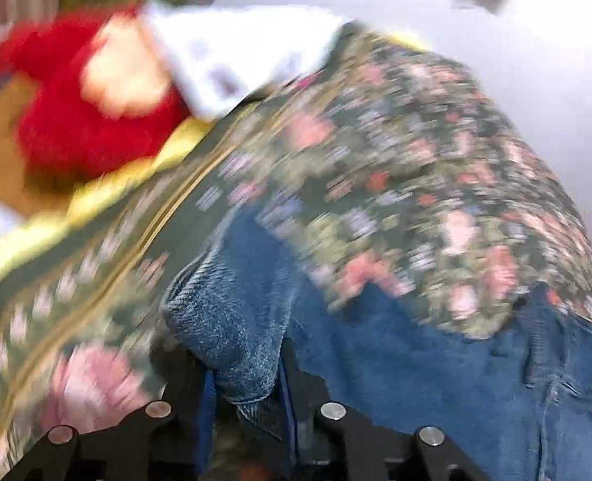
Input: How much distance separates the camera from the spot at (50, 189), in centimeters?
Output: 28.5 cm
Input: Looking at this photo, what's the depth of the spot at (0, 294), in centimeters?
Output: 12.1 cm
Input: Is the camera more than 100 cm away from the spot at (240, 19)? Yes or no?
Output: no
